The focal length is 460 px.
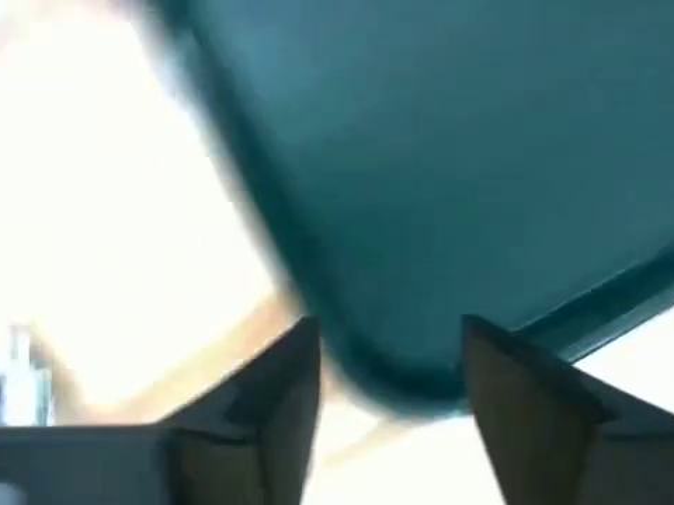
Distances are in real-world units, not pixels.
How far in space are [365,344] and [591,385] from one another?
0.540ft

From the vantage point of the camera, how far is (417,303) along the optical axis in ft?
0.763

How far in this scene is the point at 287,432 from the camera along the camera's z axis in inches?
2.66

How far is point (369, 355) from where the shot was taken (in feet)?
0.756

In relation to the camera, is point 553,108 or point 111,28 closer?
point 111,28

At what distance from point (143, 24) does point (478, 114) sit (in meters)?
0.156

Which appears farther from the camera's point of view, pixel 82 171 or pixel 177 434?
pixel 82 171

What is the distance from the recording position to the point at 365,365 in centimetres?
22.6

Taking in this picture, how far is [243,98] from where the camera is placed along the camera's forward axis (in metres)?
0.205

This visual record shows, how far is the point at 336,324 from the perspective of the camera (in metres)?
0.224

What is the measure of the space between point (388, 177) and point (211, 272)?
0.314 feet

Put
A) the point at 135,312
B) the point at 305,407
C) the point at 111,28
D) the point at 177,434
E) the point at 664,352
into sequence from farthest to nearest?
the point at 664,352 → the point at 135,312 → the point at 111,28 → the point at 305,407 → the point at 177,434

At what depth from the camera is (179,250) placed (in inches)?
8.35

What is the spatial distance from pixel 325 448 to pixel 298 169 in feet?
0.475

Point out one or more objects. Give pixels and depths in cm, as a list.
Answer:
- tray (360, 368): 22.4 cm

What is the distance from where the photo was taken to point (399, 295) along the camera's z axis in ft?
0.755

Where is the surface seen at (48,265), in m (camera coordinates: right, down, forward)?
(-0.129, 0.006, 0.205)

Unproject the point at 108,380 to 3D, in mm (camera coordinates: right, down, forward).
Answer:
(-109, 61, 217)
